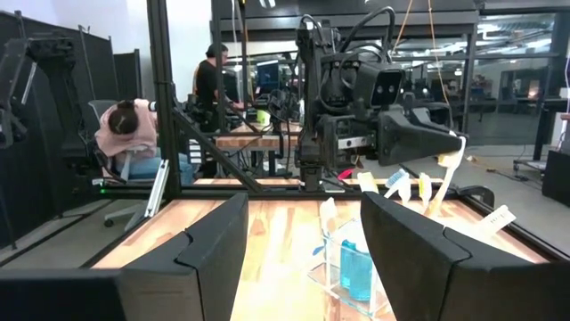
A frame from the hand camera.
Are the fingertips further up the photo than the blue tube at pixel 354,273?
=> Yes.
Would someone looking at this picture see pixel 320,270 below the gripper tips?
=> Yes.
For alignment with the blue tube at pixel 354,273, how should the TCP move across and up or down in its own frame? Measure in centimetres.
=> Right by 8.2 cm, down by 21.7 cm.
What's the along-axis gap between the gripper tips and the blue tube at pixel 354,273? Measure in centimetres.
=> Around 20.6 cm.
